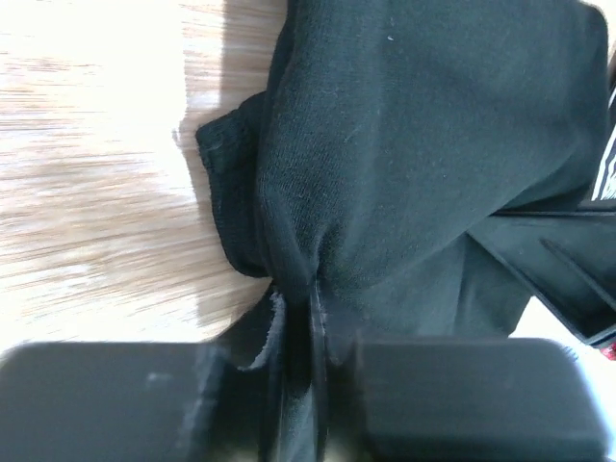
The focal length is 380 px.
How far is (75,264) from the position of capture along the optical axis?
0.104 m

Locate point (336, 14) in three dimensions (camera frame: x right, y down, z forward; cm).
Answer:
(0.8, -6.1, 10.5)

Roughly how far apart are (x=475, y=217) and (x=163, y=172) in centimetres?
13.3

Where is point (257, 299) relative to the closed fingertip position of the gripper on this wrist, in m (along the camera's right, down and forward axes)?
(-0.017, 0.008, 0.001)

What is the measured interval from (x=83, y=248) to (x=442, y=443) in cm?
10.4

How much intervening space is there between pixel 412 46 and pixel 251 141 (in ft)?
0.208

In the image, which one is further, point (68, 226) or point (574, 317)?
point (574, 317)

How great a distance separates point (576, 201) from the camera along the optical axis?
0.197 metres

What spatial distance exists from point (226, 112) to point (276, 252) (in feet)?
0.146

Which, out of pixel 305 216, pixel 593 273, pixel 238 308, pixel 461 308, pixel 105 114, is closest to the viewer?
pixel 105 114

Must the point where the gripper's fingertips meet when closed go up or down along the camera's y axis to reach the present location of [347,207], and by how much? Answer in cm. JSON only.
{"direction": "up", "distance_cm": 2.7}

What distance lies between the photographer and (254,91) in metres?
0.114

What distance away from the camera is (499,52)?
5.85 inches

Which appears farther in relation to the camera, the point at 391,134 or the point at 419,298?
the point at 419,298

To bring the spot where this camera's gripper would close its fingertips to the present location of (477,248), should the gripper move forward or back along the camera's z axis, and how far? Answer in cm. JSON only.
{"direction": "forward", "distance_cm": 5.7}

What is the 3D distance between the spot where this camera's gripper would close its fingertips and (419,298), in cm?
7.4

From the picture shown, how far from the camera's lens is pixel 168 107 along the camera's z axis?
10.1cm

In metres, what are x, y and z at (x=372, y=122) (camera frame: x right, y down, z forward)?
(0.021, -0.036, 0.123)

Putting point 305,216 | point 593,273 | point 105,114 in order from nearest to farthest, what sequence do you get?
1. point 105,114
2. point 305,216
3. point 593,273

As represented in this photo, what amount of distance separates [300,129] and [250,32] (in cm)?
3.0

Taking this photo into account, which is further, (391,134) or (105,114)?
(391,134)

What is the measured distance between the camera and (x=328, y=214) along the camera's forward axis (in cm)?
12.2

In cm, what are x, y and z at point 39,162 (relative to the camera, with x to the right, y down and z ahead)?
(-6.4, -1.7, 8.9)

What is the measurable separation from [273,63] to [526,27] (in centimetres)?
11.4

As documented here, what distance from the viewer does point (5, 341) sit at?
0.101 m

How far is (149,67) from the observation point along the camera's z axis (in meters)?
0.095

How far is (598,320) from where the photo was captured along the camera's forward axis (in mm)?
179
